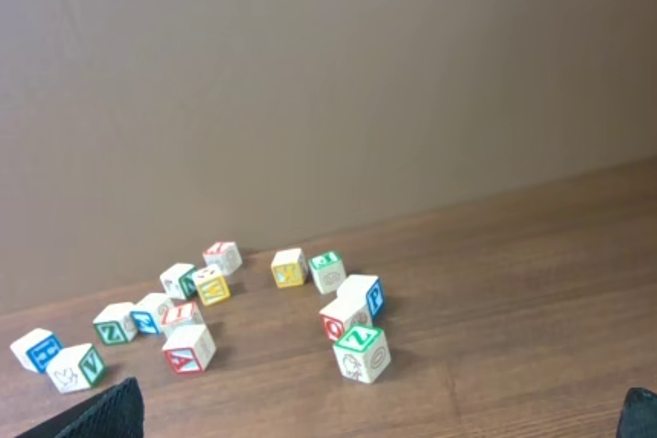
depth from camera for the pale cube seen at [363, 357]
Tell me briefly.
Close to 0.371m.
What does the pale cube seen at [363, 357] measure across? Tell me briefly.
About 0.046m across.
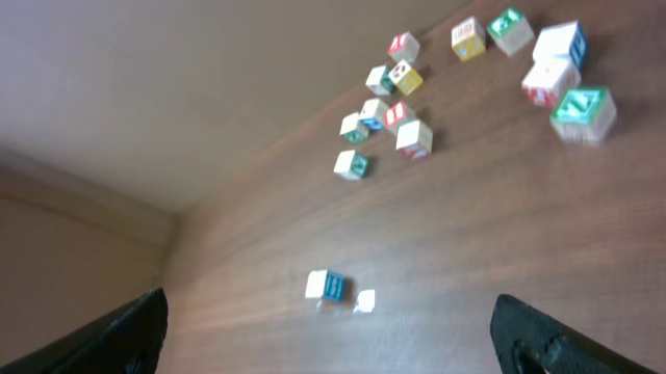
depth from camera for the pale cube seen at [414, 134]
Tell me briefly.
Close to 0.390m.
